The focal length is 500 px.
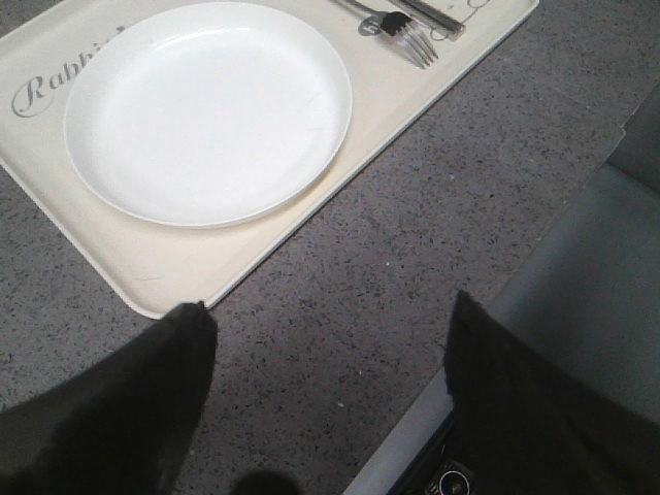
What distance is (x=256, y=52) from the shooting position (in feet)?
1.221

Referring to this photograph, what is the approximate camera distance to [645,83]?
36.0 centimetres

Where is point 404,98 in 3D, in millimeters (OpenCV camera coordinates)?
(52, -88, 354)

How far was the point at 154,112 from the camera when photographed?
34.8 cm

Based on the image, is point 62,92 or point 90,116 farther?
point 62,92

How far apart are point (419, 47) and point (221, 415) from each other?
28.3cm

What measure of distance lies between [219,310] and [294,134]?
4.98 inches

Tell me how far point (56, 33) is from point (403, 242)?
309 millimetres

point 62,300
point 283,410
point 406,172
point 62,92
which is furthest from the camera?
point 62,92

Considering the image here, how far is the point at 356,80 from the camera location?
362 millimetres

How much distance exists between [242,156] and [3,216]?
5.97 inches

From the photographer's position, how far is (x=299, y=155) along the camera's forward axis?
32.9 centimetres

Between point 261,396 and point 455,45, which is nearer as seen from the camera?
point 261,396

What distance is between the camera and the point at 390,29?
1.214 feet

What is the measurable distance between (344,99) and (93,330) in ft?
0.680

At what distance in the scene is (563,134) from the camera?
34.0cm

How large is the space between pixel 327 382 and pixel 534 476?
7.70 inches

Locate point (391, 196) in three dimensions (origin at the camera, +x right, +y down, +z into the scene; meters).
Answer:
(0.038, -0.018, 0.319)

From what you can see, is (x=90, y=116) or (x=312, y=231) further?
(x=90, y=116)

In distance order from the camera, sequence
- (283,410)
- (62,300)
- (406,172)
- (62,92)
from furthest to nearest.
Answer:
1. (62,92)
2. (406,172)
3. (62,300)
4. (283,410)

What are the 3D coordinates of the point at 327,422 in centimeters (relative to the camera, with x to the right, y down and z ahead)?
(-0.2, 10.0, 25.8)

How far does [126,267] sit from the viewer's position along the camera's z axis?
0.972 feet

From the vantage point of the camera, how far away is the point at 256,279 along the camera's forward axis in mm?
294
